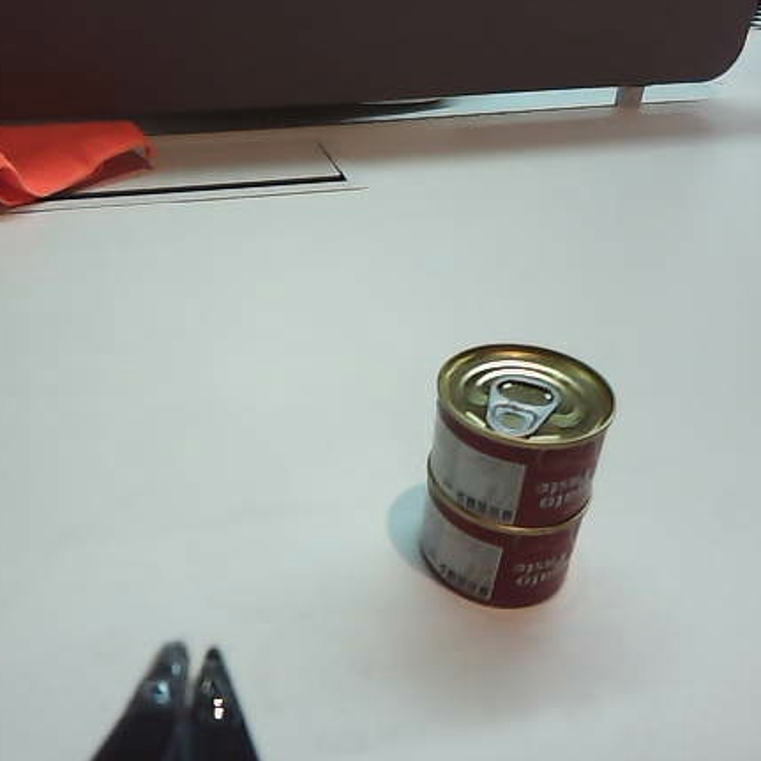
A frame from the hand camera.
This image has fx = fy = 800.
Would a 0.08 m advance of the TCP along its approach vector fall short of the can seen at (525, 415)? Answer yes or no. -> Yes
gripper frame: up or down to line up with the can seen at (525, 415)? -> down
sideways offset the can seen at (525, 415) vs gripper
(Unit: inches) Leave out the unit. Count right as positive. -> +3.4
